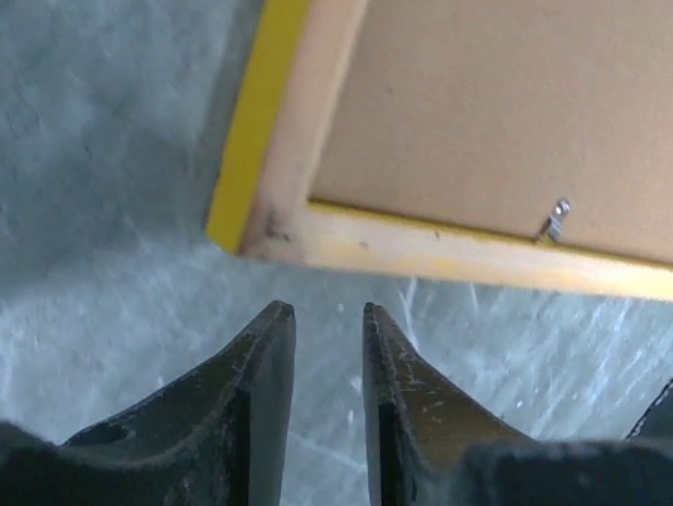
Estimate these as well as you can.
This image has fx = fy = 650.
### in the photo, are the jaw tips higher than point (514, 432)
Yes.

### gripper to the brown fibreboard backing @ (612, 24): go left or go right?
Right.

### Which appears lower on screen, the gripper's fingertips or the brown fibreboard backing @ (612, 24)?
The gripper's fingertips.

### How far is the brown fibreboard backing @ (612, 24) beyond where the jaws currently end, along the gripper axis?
4.6 in.

